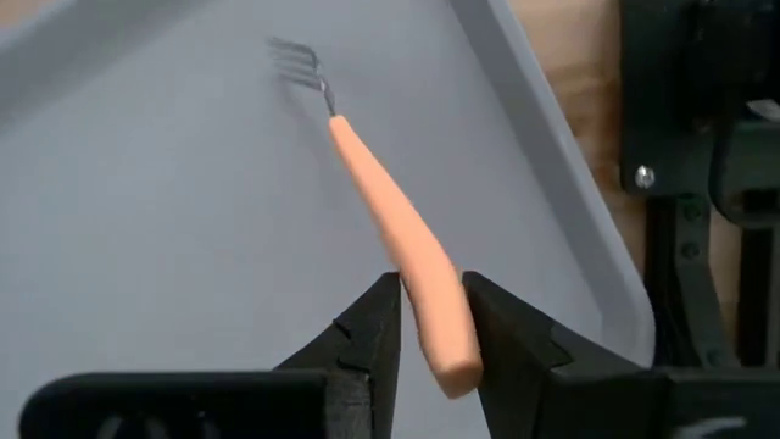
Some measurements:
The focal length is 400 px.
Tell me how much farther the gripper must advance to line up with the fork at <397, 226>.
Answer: 0.6 centimeters
